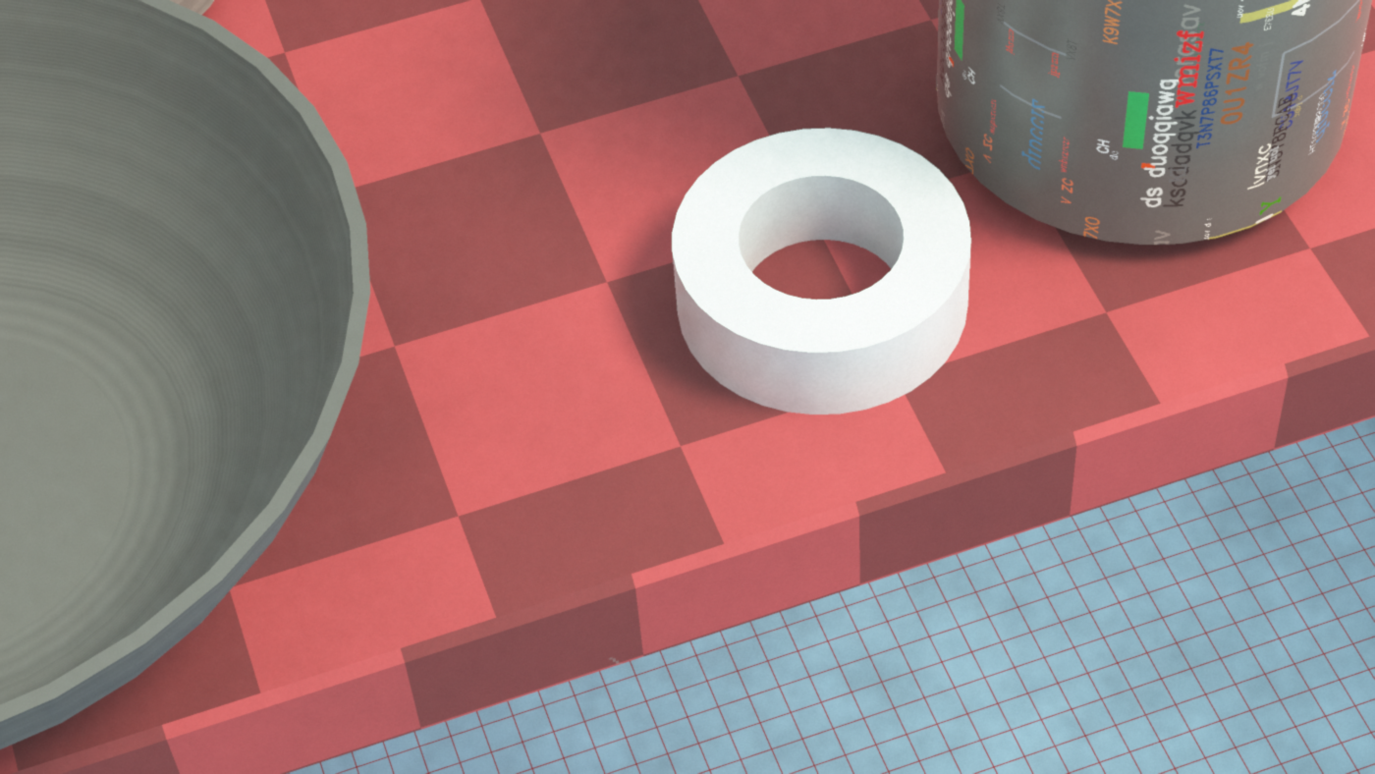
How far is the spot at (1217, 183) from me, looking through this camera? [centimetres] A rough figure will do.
~52cm
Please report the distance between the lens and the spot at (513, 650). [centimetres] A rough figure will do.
~50cm
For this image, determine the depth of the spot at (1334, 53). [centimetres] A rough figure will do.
~51cm
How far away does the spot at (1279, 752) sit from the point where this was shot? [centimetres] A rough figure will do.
~155cm
